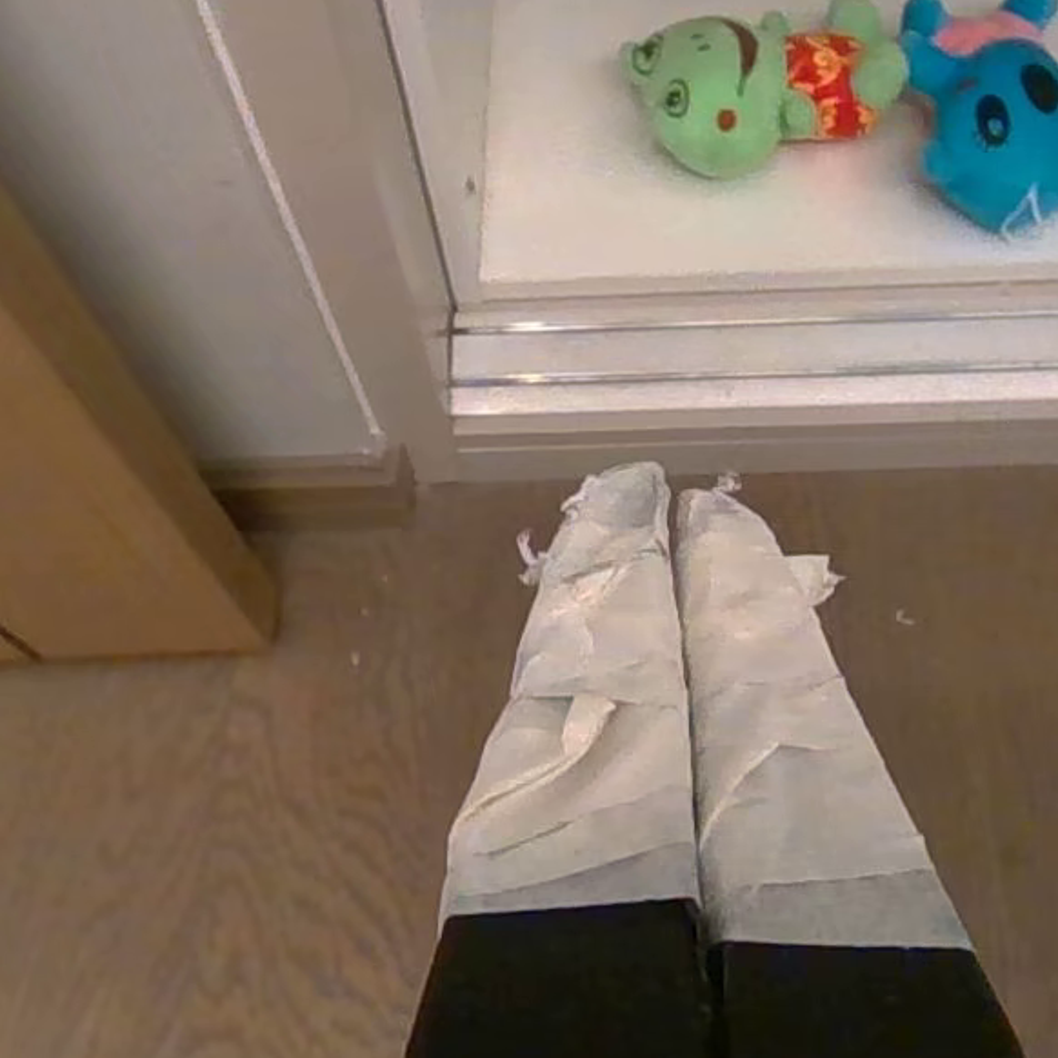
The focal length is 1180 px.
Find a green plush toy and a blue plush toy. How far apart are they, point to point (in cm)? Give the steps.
Green plush toy: at (742, 88), depth ≈ 77.5 cm
Blue plush toy: at (1018, 151), depth ≈ 74.4 cm
Difference in the image plane ≈ 17.9 cm
Depth difference = 77.5 - 74.4 = 3.1 cm
Total distance = √(difference in the image plane² + depth difference²) = √(17.9² + 3.1²) = 18.2 cm
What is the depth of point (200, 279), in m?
0.623
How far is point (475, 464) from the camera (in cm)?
83.5
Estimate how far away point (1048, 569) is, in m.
0.790
